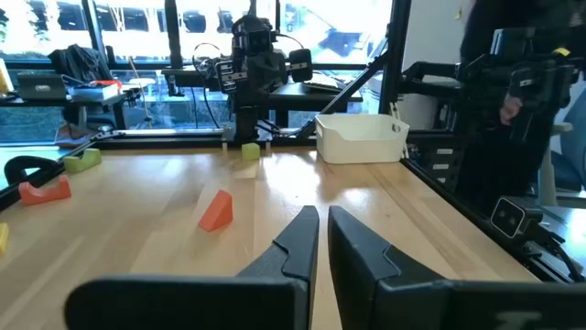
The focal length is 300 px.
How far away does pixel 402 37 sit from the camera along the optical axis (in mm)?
701

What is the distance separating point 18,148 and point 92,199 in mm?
3843

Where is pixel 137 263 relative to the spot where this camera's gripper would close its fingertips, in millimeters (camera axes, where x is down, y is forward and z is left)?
(94, 241, 198)

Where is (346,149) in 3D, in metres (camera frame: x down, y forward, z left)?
(-0.040, 0.644, -0.110)

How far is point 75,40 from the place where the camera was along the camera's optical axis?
2748 mm

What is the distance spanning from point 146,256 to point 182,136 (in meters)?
0.48

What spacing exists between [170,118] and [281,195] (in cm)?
225.0

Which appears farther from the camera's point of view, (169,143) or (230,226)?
(169,143)

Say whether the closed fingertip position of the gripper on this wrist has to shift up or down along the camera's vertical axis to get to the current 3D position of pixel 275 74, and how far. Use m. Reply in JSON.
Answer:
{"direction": "up", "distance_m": 0.192}

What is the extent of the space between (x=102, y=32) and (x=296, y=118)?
262.5 centimetres

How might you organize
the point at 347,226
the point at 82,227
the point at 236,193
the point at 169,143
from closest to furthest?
the point at 347,226 < the point at 82,227 < the point at 236,193 < the point at 169,143

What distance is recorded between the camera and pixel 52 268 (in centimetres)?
34.0

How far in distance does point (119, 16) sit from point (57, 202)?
294.1 centimetres

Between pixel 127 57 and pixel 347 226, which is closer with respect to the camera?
pixel 347 226

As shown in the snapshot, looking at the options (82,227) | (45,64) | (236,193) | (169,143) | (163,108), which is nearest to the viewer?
(82,227)

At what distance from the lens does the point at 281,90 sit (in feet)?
3.92

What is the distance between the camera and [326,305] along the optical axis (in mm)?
299

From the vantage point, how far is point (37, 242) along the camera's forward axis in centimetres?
38.2

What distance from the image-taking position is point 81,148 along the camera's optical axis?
0.67 m

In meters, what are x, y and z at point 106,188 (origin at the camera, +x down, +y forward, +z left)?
(0.036, 0.527, 0.338)

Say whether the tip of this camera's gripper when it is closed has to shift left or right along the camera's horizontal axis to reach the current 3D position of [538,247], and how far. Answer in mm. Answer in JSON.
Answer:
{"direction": "right", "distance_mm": 297}

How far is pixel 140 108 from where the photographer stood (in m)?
2.35

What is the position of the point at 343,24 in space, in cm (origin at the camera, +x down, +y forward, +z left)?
(-154.9, 318.4, -52.0)

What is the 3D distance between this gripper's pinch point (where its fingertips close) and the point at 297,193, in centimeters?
41.6

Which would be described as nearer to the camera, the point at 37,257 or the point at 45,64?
the point at 37,257

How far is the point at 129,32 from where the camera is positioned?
9.068ft

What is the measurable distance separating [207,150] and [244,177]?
0.20m
